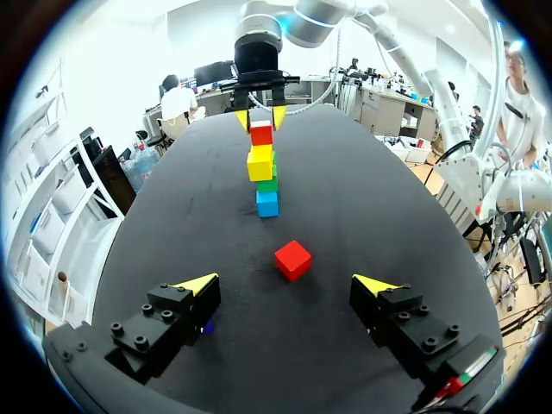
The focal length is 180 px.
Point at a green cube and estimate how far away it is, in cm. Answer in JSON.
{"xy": [269, 185], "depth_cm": 26.4}
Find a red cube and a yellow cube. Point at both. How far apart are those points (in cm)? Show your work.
Red cube: at (261, 128), depth ≈ 24.1 cm
Yellow cube: at (260, 157), depth ≈ 23.1 cm
Difference in the image plane ≈ 4.7 cm
Depth difference = 24.1 − 23.1 = 1.0 cm
Straight-line distance = √(difference in the image plane² + depth difference²) = √(4.7² + 1.0²) = 4.8 cm
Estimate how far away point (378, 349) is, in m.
0.134
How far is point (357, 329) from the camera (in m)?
0.155
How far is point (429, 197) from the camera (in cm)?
29.5
